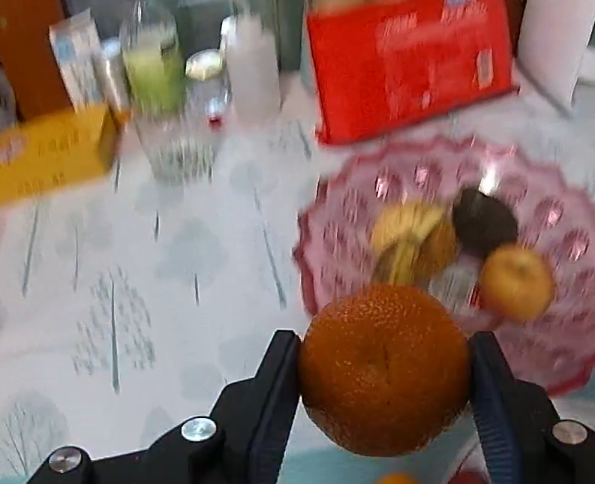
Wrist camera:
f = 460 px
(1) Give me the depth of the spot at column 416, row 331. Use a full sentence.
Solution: The depth of the spot at column 416, row 331 is 10.2 centimetres.
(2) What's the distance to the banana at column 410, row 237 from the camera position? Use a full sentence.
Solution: In camera coordinates, the banana at column 410, row 237 has a depth of 34.1 centimetres.
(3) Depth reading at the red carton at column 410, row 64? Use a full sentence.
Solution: The distance between the camera and the red carton at column 410, row 64 comes out to 47.7 centimetres.
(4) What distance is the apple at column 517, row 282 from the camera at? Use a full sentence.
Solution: The z-distance from the camera to the apple at column 517, row 282 is 32.4 centimetres.
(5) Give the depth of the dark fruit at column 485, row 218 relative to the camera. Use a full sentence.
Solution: In camera coordinates, the dark fruit at column 485, row 218 has a depth of 35.3 centimetres.
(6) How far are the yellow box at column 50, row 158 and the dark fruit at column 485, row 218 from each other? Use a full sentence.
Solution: The Euclidean distance from the yellow box at column 50, row 158 to the dark fruit at column 485, row 218 measures 48.6 centimetres.
